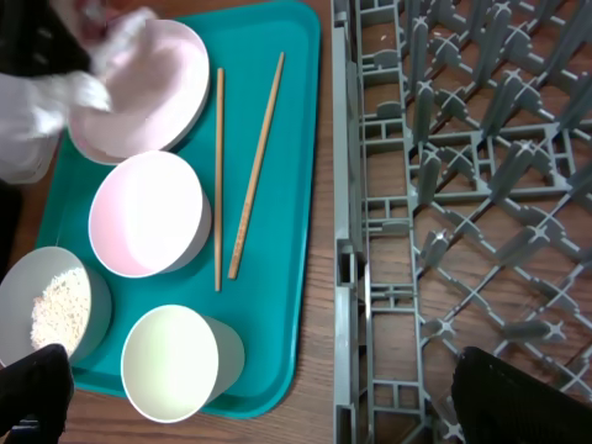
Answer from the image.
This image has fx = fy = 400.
the small white bowl near x=48, y=260 distance from fingertips	37.5 centimeters
the pinkish-white dish near x=158, y=78 separation from fingertips	43.6 centimeters
sensor-to-small white cup near x=183, y=353 distance	29.7 centimeters
L/R offset from the gripper to the small white cup near x=183, y=353	5.9 centimeters to the left
